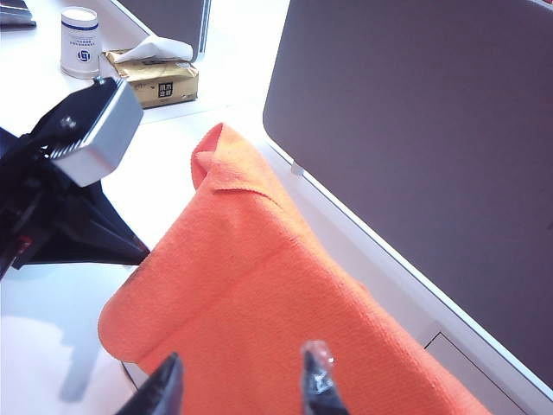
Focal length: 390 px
The depth of the paper cup at (79, 40) is 26 inches.
For the tissue box at (161, 83) versus the cloth at (276, 319), closer to the camera is the cloth.
From where the picture was taken, pixel (94, 252) is about 11 inches away.
Relative to the camera, pixel (263, 90) sits at a depth of 32 inches.
From the camera's viewpoint, the closer of pixel (197, 103) and pixel (409, 206) is pixel (409, 206).
The cloth at (276, 319) and the tissue box at (161, 83) are 21 inches apart.
